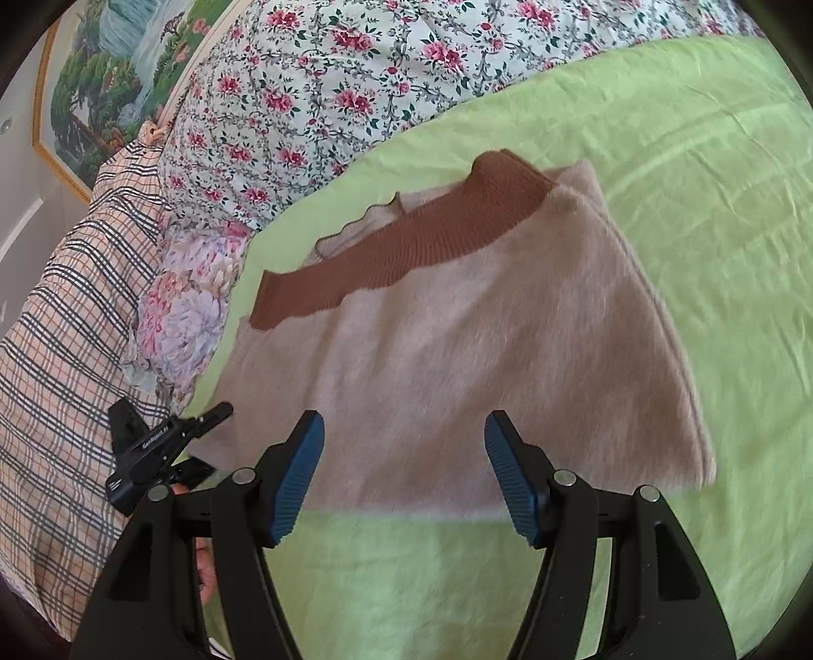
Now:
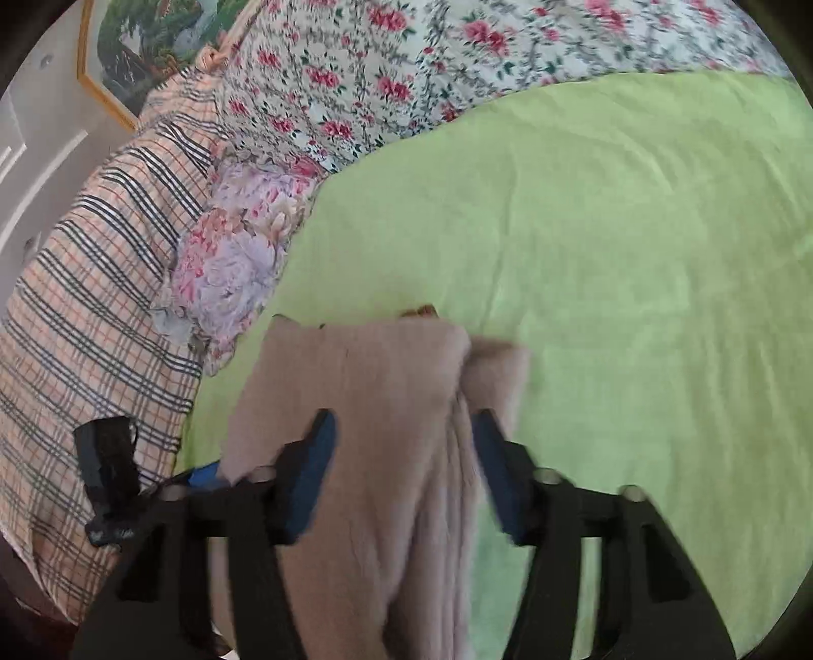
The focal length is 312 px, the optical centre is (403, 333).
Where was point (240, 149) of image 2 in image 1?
[182, 217]
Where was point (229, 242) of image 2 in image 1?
[180, 300]
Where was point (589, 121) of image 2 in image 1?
[431, 154]
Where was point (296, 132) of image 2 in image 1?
[225, 200]
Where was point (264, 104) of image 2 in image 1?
[197, 178]
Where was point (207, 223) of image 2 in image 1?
[160, 285]
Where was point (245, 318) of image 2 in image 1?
[200, 362]
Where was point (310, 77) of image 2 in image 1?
[229, 154]
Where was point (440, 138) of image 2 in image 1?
[332, 192]
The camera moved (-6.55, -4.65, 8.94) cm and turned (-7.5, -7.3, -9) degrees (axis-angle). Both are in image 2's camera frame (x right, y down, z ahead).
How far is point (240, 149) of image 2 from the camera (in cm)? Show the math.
Match in image 1: (182, 217)
Lens distortion: too large to triangulate
Depth ≈ 50.7 cm
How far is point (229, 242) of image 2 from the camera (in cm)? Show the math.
Match in image 1: (180, 300)
Lens distortion: too large to triangulate
Depth ≈ 49.5 cm
